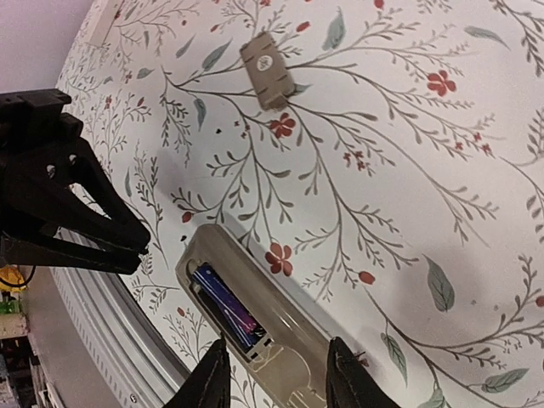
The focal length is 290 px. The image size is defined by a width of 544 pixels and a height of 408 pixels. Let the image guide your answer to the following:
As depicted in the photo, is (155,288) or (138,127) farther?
(138,127)

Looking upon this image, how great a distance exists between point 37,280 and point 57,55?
0.481 m

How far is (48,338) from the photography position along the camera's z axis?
413mm

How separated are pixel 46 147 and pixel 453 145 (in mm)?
207

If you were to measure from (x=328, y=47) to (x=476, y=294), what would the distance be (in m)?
0.147

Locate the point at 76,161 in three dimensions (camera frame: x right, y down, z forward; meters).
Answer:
(-0.115, -0.023, 0.142)

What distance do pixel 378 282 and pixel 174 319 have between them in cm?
15.2

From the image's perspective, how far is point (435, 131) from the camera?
0.116 metres

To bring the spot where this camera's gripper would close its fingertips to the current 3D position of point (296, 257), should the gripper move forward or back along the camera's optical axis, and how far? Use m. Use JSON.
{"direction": "forward", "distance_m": 0.056}

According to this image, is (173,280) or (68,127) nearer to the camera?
(68,127)

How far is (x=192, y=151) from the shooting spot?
0.645ft

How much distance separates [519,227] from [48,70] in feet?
2.505

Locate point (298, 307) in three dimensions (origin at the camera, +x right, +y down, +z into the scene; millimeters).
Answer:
(13, 55, 146)

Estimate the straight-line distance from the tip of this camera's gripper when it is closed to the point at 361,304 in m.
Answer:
0.054

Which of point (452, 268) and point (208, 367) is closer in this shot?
point (208, 367)

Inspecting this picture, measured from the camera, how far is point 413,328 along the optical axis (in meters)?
0.114

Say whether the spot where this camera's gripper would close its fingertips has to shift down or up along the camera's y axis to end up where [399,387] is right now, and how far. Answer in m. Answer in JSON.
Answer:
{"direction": "down", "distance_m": 0.039}

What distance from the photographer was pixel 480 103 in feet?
0.340

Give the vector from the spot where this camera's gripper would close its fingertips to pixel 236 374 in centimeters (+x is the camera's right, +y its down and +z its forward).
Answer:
(-2.5, 5.9, 7.1)

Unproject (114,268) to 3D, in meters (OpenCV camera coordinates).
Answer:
(-0.083, 0.034, 0.133)

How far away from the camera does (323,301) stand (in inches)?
5.49

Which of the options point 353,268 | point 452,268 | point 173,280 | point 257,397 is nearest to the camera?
point 452,268

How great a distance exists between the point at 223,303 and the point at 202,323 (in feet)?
0.182

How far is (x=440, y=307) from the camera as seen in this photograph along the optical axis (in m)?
0.109

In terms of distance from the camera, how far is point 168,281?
0.202 meters

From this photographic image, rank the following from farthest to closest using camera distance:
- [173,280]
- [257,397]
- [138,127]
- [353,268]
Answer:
[138,127]
[173,280]
[257,397]
[353,268]

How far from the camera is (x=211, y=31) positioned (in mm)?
200
